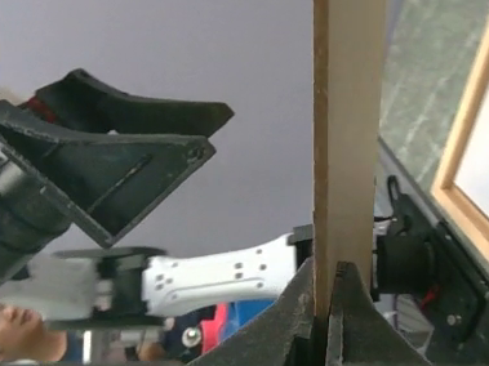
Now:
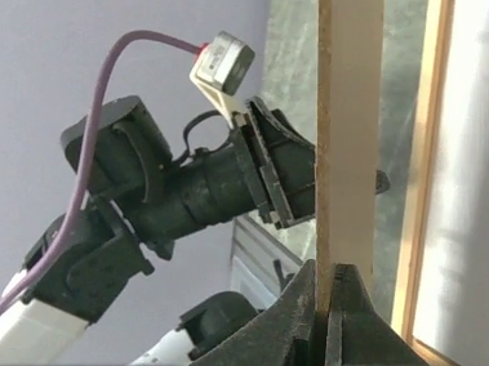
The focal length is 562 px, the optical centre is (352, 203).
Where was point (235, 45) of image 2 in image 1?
moved
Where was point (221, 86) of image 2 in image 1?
moved
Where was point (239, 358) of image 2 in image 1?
on the gripper
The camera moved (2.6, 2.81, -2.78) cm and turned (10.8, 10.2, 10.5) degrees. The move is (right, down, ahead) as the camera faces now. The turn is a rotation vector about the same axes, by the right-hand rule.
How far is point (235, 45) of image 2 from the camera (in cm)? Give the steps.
Same point in image 1: it moved, so can't triangulate
Depth by eye ~ 43.9 cm
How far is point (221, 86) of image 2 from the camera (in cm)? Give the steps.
Same point in image 1: it moved, so can't triangulate
Depth by eye ~ 43.6 cm
